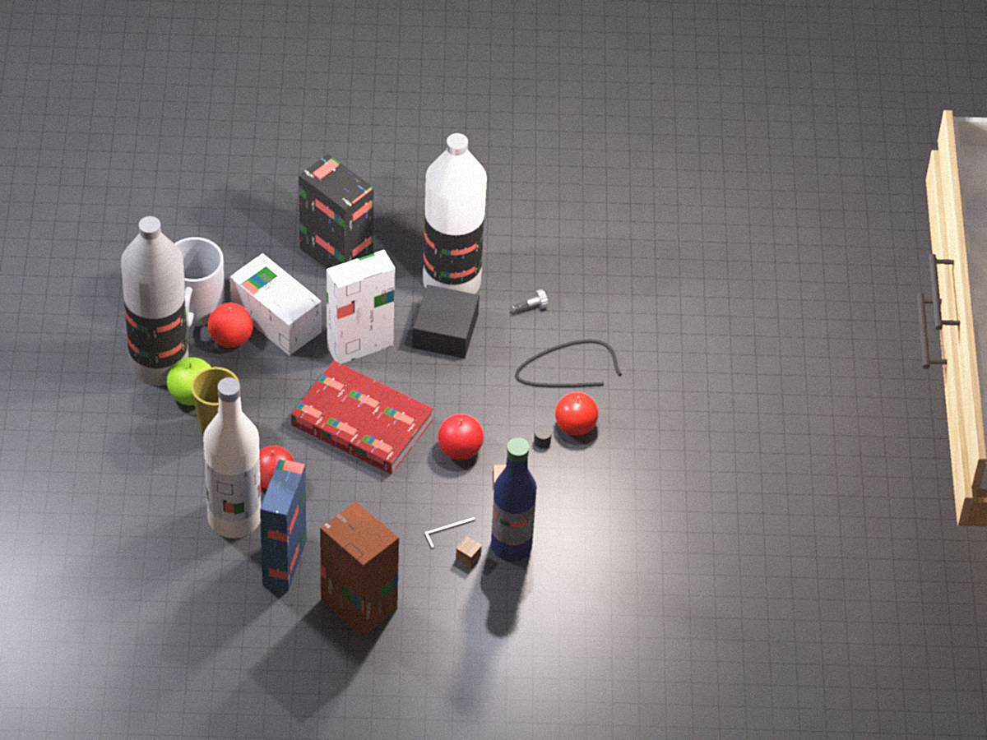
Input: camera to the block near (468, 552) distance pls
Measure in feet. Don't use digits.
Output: Sixteen feet.
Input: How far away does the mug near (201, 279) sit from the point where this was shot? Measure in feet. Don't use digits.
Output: Sixteen feet.
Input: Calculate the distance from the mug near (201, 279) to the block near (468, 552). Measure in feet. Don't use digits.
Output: Two feet.
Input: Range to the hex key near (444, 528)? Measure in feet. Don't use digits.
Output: Sixteen feet.
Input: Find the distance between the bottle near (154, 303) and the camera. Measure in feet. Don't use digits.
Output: Sixteen feet.
